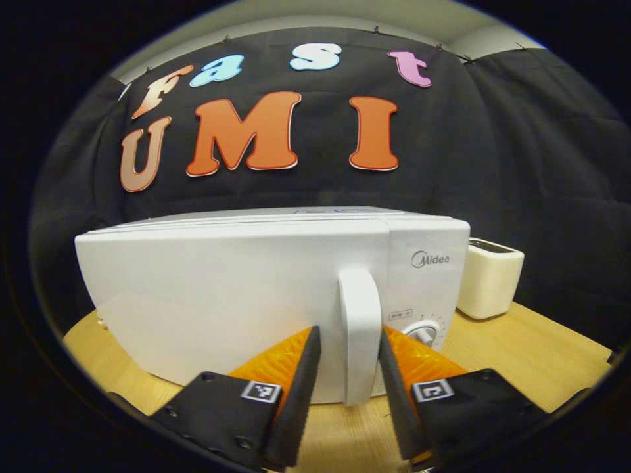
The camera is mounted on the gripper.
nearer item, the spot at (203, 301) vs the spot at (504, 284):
The spot at (203, 301)
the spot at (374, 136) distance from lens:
580 millimetres
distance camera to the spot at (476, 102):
496 millimetres
